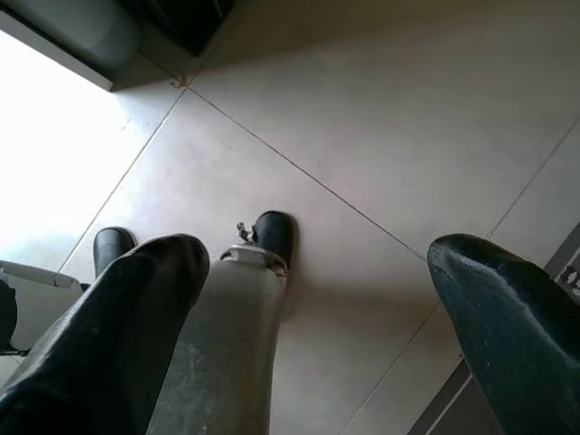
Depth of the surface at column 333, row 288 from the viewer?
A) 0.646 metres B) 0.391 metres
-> A
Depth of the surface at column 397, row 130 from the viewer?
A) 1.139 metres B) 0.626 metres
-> B
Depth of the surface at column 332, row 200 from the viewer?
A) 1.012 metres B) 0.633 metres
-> B
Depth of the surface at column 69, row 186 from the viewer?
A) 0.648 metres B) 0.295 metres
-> A
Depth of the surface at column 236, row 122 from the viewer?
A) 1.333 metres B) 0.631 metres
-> B
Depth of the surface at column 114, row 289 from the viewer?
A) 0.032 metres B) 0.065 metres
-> B
